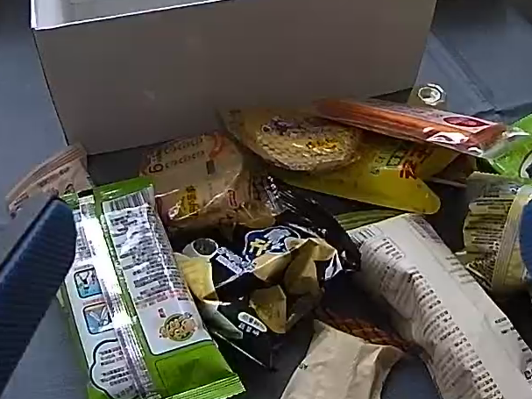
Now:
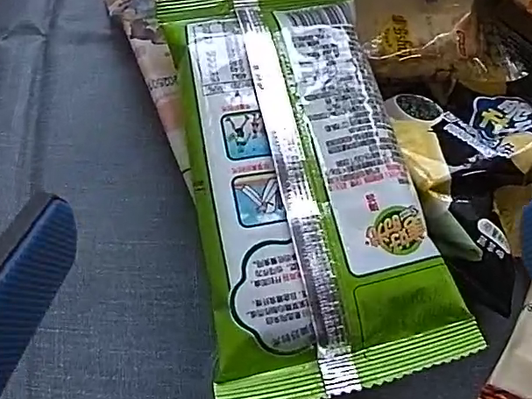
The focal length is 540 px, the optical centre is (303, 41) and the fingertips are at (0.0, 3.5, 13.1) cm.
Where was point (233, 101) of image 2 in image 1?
[79, 263]
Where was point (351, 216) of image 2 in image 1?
[150, 322]
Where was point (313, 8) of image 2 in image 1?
[125, 197]
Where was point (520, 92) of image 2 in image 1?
[285, 221]
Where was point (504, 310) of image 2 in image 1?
[268, 368]
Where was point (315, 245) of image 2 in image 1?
[131, 340]
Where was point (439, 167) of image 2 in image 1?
[208, 285]
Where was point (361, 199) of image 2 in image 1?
[155, 312]
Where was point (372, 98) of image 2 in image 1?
[161, 250]
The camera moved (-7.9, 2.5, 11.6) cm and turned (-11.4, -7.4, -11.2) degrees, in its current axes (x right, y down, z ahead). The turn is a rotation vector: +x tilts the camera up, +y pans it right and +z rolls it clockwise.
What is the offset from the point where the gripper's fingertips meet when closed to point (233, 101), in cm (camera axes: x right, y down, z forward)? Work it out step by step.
Match in image 1: (79, 263)
Lens distortion: too large to triangulate
Estimated depth ≈ 17.5 cm
Right of the camera = (x − centre x) × depth / focal length = (233 − 303) × 17.5 / 540 = -2.3 cm
Down from the camera = (y − centre y) × depth / focal length = (101 − 41) × 17.5 / 540 = 1.9 cm
From the fingertips = (right, down, depth) − fingertips = (-2.3, 1.9, 17.5) − (0.0, 3.5, 13.1) = (-2.3, -1.6, 4.4) cm
Would closing now pinch that exact spot? no
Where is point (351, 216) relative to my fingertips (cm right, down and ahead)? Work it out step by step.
Match in image 1: (150, 322)
Lens distortion: too large to triangulate
Estimated depth ≈ 15.3 cm
Right of the camera ≈ 1.4 cm
Down from the camera ≈ 5.2 cm
From the fingertips = (right, down, depth) − fingertips = (1.4, 5.2, 15.3) − (0.0, 3.5, 13.1) = (1.4, 1.7, 2.2) cm
Would closing now pinch that exact spot? no
